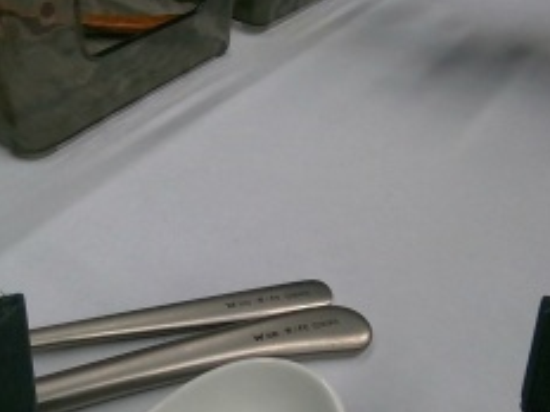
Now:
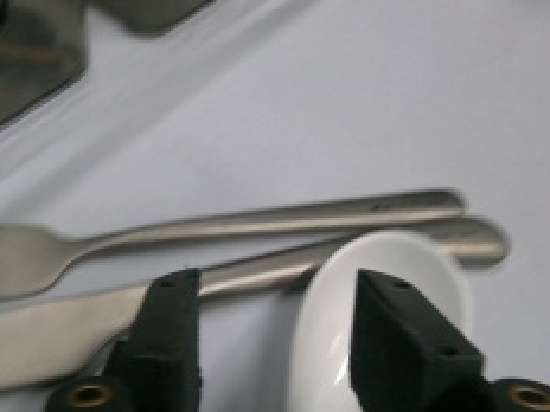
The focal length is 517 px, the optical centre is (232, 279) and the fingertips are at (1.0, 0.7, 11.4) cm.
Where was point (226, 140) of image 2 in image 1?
[93, 248]
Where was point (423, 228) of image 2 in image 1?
[286, 320]
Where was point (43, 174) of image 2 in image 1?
out of view
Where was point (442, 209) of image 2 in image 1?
[305, 301]
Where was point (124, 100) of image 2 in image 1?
out of view
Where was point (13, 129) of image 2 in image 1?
out of view
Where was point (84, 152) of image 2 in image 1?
out of view
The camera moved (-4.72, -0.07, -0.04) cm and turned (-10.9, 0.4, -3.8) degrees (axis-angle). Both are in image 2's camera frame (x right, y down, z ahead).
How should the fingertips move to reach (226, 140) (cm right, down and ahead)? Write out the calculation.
Match in image 1: (93, 248)
Lens distortion: small
Without the rotation = (93, 248) rotated by (10.9, -0.4, 3.8) degrees = (90, 137)
Parallax in x = 90 - 226 = -136 px
Pixels from centre = 90 - 232 = -142 px
Depth = (focal length * move right - pixels from centre * move ahead) / parallax = (517 * (-4.72) - (-142) * (-0.04)) / (-136) = (-2440.24 - 5.68) / (-136) = -2445.92 / (-136) = 18.0 cm
Right of the camera = (x - centre x) * depth / focal length = (226 - 232) * 18.0 / 517 = -0.2 cm
Down from the camera = (y - centre y) * depth / focal length = (140 - 279) * 18.0 / 517 = -4.8 cm
Offset = (right, down, depth) - fingertips = (-0.2, -4.8, 18.0) - (1.0, 0.7, 11.4) = (-1.2, -5.5, 6.6) cm
Between the fingers? no
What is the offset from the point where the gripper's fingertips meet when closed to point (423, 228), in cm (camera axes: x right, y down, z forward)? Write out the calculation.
Match in image 1: (286, 320)
Lens distortion: small
Without the rotation = (286, 320) rotated by (10.9, -0.4, 3.8) degrees = (283, 225)
Parallax in x = 283 - 423 = -140 px
Pixels from centre = 283 - 232 = 51 px
Depth = (focal length * move right - pixels from centre * move ahead) / parallax = (517 * (-4.72) - 51 * (-0.04)) / (-140) = (-2440.24 - (-2.04)) / (-140) = -2438.2 / (-140) = 17.4 cm
Right of the camera = (x - centre x) * depth / focal length = (423 - 232) * 17.4 / 517 = 6.4 cm
Down from the camera = (y - centre y) * depth / focal length = (228 - 279) * 17.4 / 517 = -1.7 cm
Offset = (right, down, depth) - fingertips = (6.4, -1.7, 17.4) - (1.0, 0.7, 11.4) = (5.4, -2.4, 6.0) cm
Between the fingers? no
